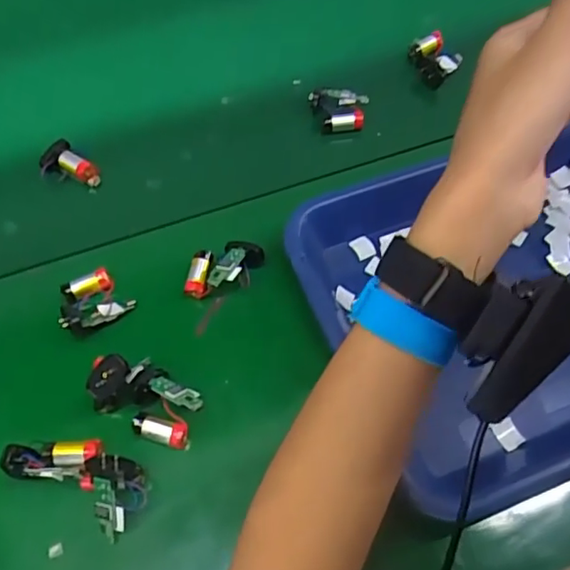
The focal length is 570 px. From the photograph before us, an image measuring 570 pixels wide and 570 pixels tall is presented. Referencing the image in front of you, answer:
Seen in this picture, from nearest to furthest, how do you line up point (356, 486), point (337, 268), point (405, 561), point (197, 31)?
point (356, 486)
point (405, 561)
point (337, 268)
point (197, 31)

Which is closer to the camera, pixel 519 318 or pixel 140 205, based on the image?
pixel 519 318

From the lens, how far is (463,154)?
0.26m

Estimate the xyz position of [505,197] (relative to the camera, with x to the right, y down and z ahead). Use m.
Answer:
(0.099, -0.040, 0.257)

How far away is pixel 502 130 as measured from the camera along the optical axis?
25.1 centimetres

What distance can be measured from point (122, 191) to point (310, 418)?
0.33 meters

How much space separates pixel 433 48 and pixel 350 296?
0.985 ft

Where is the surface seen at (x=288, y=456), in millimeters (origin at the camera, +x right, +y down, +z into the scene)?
(2, 83, 275)

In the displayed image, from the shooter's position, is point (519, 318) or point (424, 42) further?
point (424, 42)

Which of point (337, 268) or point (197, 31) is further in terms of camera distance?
point (197, 31)

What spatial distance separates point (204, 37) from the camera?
96.7 centimetres

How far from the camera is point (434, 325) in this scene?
261mm

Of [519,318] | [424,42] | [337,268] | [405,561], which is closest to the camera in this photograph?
[519,318]

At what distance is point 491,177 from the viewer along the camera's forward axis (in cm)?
25.2

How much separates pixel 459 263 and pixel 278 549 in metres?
0.15

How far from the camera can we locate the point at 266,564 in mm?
265

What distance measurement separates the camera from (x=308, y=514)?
264 millimetres

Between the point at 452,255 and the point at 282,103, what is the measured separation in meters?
0.33

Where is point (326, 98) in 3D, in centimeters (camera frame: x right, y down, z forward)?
(3.8, -17.2, 52.7)

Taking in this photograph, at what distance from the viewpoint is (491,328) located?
0.24m

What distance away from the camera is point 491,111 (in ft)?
0.85

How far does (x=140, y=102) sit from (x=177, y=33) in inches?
5.94
